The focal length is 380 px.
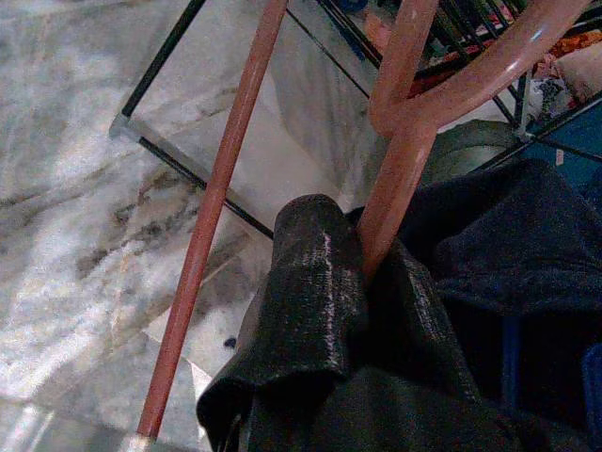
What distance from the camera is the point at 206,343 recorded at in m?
0.740

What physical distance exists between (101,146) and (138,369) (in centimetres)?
41.3

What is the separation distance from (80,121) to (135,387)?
0.489 metres

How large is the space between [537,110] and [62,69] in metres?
0.966

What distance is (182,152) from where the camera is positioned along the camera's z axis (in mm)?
800

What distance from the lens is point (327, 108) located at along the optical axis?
3.479ft

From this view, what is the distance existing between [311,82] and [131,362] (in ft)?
2.648

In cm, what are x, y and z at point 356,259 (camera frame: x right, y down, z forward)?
(0.9, 0.6, 6.3)

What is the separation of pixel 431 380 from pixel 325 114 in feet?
3.434

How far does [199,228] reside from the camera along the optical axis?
7.06 inches

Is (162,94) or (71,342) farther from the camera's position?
(162,94)

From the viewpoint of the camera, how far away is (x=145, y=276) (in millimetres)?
706

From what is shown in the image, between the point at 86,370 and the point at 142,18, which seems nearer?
the point at 86,370

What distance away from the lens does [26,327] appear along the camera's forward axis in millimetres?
594

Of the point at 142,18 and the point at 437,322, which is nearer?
the point at 437,322

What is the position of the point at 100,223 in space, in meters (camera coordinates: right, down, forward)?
(-0.358, 0.001, 0.684)

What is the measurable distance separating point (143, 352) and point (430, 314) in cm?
71.5

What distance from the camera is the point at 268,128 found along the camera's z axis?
935 millimetres

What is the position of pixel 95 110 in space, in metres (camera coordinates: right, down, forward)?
(-0.387, -0.213, 0.722)

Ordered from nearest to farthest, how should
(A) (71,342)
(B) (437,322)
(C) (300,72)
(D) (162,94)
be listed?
(B) (437,322) < (A) (71,342) < (D) (162,94) < (C) (300,72)

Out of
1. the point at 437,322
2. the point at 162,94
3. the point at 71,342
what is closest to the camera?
the point at 437,322

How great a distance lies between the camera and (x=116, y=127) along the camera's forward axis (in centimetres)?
71.1

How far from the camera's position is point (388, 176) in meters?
0.070
